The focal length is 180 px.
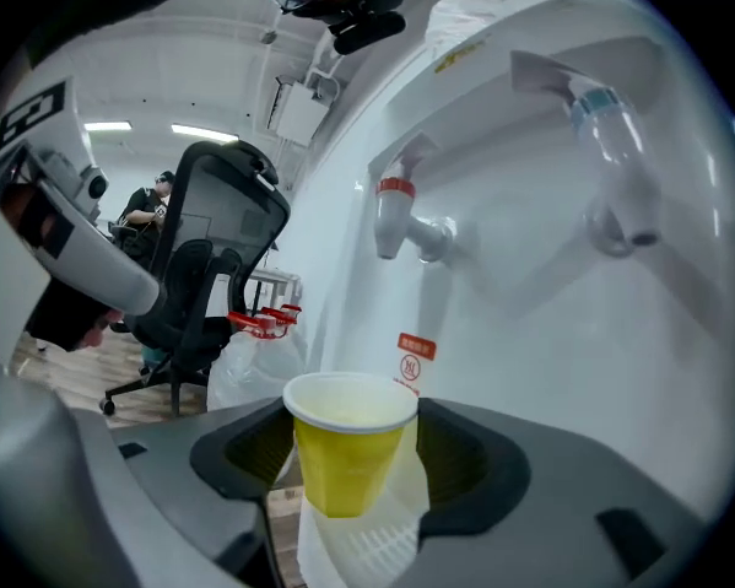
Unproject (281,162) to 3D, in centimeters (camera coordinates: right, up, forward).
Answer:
(-155.3, 245.3, 285.3)

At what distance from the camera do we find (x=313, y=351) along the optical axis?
982mm

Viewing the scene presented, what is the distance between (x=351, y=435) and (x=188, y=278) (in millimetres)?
701

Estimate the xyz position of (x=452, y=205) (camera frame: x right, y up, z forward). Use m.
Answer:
(0.056, 0.059, 0.113)

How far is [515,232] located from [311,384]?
0.134 m

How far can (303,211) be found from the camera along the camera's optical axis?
6.765ft

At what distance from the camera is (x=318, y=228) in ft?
4.501

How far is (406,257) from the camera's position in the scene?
0.140 meters

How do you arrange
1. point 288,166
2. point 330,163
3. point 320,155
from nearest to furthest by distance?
1. point 330,163
2. point 320,155
3. point 288,166

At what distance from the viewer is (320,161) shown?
1924 millimetres

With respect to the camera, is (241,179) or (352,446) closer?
(352,446)

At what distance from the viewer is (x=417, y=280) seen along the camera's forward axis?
129mm

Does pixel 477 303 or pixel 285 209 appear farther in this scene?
pixel 285 209

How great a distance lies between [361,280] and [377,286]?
0.016m

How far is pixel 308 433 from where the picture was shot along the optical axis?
66 mm

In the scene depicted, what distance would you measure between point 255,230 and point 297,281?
2.588ft

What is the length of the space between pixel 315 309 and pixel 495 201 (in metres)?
1.061

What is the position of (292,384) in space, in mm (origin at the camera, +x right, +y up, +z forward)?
(-40, -48, 88)

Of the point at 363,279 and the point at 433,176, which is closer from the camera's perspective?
the point at 433,176

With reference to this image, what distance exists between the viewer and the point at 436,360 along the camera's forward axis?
0.107 metres

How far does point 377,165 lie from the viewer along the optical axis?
15.6cm

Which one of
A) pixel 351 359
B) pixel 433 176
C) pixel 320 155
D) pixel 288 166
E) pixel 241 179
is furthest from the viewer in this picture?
pixel 288 166

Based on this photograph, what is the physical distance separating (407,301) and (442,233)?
0.172 ft
